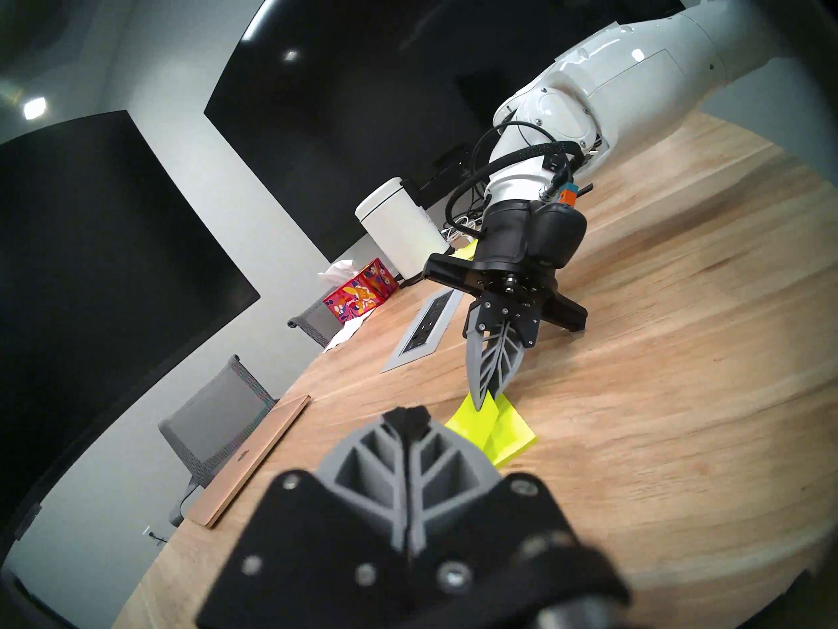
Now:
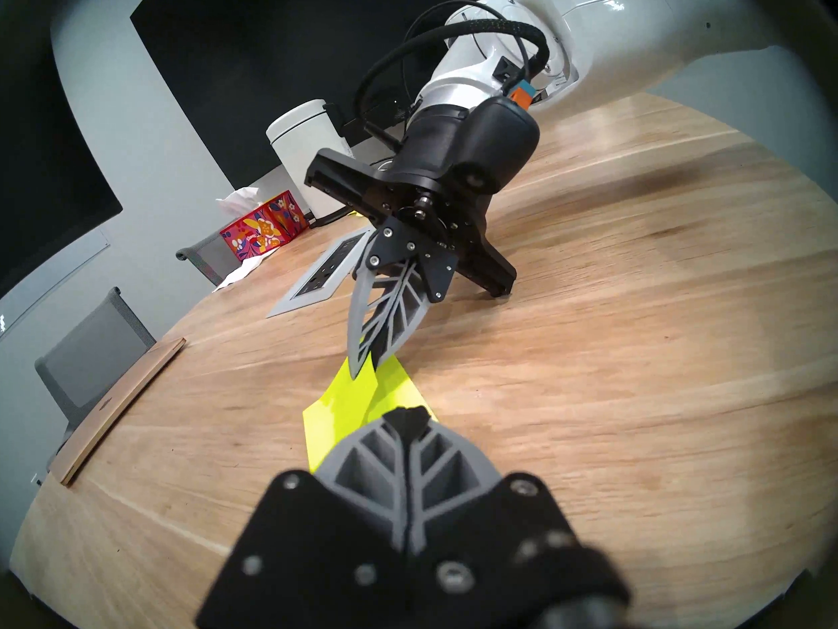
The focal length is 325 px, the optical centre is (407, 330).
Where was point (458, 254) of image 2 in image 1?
[539, 306]
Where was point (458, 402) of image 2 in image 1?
[557, 428]
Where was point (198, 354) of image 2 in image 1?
[325, 408]
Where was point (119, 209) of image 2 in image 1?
[257, 297]
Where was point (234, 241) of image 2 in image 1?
[336, 307]
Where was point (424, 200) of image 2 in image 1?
[510, 279]
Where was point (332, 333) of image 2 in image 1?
[443, 382]
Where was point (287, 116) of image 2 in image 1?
[372, 197]
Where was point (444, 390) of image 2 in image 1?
[545, 420]
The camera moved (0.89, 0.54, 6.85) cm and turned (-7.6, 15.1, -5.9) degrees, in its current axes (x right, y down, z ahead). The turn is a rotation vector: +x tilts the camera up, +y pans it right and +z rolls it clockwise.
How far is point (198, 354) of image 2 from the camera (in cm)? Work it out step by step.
In image 1: (325, 408)
Lens distortion: too large to triangulate
Estimated depth ≈ 46.4 cm
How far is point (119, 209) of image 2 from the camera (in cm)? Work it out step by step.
In image 1: (257, 297)
Lens distortion: too large to triangulate
Estimated depth ≈ 33.4 cm
